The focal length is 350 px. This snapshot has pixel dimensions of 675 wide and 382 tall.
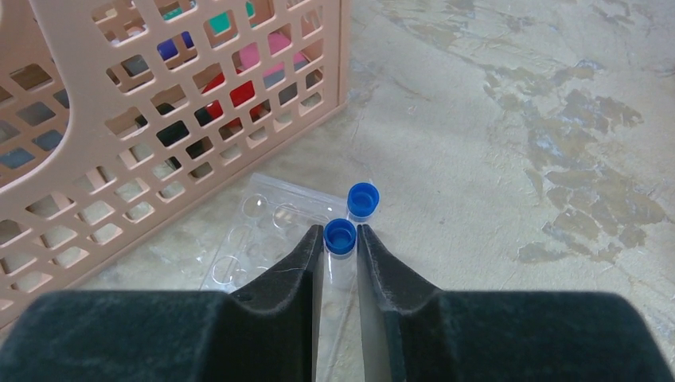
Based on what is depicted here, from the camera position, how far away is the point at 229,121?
0.193 metres

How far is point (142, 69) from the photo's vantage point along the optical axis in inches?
8.97

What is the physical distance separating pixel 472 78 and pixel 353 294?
0.201 meters

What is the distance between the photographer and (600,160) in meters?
0.255

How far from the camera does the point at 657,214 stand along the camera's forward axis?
0.781ft

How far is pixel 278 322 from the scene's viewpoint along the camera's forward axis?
0.064 m

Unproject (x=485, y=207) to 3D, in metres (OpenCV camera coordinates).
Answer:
(0.097, 0.007, 0.236)

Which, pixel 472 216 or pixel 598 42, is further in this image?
pixel 598 42

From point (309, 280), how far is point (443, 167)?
0.173 meters

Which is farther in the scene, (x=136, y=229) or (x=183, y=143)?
(x=136, y=229)

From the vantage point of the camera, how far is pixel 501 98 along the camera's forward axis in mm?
277

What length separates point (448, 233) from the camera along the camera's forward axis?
228 millimetres

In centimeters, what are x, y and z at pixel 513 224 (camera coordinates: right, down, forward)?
(11.4, 1.9, 23.2)

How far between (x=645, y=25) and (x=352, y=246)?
37.8 cm

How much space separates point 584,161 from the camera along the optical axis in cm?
25.5

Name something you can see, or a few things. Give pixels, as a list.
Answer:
- clear blue-capped tube (341, 237)
- clear tube rack (255, 231)

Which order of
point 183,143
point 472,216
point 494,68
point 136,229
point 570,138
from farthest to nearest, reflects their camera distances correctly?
point 494,68, point 570,138, point 472,216, point 136,229, point 183,143

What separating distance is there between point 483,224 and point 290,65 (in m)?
0.159
